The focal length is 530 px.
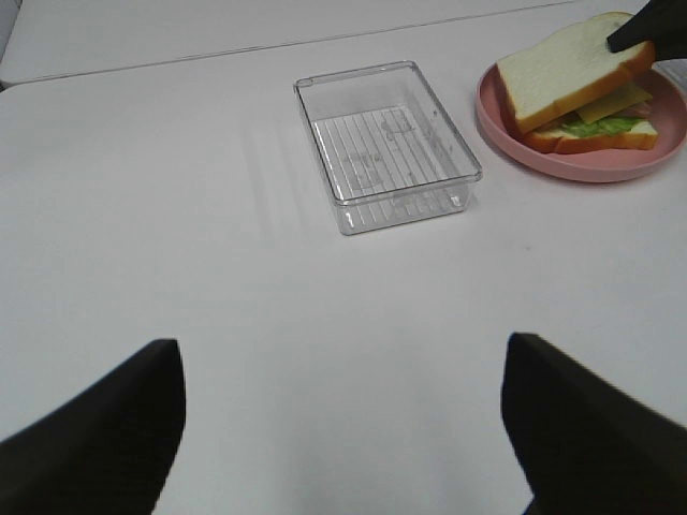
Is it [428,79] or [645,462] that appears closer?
[645,462]

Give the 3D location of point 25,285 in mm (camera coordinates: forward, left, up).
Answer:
(447, 265, -43)

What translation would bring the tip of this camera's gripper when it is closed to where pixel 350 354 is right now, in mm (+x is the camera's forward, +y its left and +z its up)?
(277, -7, -59)

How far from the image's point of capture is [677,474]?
0.067 m

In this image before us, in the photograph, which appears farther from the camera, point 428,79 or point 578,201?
point 428,79

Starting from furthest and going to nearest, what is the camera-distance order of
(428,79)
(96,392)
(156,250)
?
(428,79) → (156,250) → (96,392)

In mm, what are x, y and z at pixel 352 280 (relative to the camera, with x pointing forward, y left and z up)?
(444, -9, -39)

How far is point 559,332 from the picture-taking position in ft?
1.334

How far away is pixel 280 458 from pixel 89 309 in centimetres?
20.2

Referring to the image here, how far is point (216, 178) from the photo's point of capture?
20.91 inches

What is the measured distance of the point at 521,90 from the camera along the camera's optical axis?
536mm

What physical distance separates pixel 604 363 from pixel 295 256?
25.4 centimetres

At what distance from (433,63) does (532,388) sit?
0.611 m

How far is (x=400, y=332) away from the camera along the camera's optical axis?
40.9 centimetres

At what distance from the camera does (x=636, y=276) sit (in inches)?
17.31

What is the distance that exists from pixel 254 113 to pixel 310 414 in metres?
0.361

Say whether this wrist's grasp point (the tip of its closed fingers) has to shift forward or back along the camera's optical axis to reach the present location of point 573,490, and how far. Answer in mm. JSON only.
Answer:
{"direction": "back", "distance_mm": 30}

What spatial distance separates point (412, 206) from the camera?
470 mm

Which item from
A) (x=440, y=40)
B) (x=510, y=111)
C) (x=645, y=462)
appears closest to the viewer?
(x=645, y=462)

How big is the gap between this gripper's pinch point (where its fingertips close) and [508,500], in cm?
26.6

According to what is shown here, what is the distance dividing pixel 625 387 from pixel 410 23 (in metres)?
0.541

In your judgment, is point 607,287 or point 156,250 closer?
point 607,287

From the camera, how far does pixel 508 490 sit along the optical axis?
1.088ft

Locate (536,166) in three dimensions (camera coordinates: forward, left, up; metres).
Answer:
(0.516, -0.189, 0.065)

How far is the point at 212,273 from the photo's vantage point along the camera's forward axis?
45.3 cm

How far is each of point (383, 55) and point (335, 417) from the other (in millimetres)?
475

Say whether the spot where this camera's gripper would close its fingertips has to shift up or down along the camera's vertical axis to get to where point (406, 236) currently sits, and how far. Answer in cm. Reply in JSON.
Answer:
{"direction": "up", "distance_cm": 2.9}
